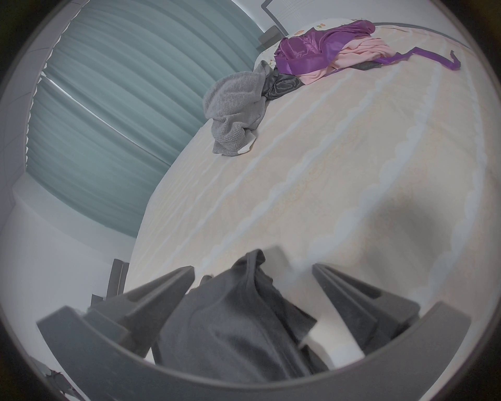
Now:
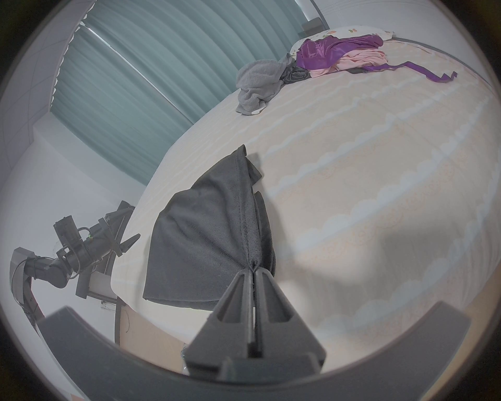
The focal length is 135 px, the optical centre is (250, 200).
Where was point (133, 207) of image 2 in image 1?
[127, 263]
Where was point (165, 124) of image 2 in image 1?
[140, 171]
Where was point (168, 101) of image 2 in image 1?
[138, 146]
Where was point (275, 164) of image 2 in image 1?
hidden
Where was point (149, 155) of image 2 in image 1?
[131, 206]
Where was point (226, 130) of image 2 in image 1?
[206, 182]
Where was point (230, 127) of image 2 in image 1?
[211, 176]
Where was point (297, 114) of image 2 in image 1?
[330, 151]
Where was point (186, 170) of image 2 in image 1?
[166, 246]
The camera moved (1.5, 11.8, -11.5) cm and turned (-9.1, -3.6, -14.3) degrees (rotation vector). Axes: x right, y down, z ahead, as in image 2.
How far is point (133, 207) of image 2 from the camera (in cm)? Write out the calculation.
Match in image 1: (127, 263)
Lens distortion: too large to triangulate
Depth ≈ 182.9 cm
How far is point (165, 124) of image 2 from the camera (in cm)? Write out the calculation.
Match in image 1: (140, 171)
Lens distortion: too large to triangulate
Depth ≈ 137.7 cm
